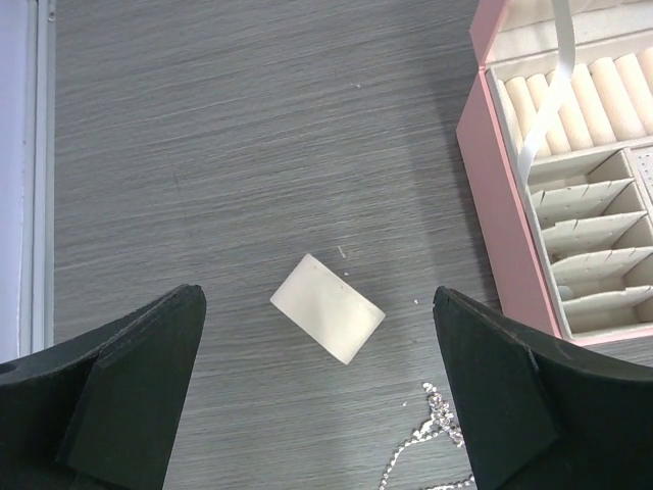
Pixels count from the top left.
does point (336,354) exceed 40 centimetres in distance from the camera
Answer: no
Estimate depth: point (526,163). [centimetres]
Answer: 21.8 centimetres
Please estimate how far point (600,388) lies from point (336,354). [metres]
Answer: 0.213 metres
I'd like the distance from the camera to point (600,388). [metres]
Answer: 0.062 metres
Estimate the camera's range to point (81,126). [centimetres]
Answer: 36.5 centimetres
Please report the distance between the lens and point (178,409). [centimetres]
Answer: 12.4 centimetres
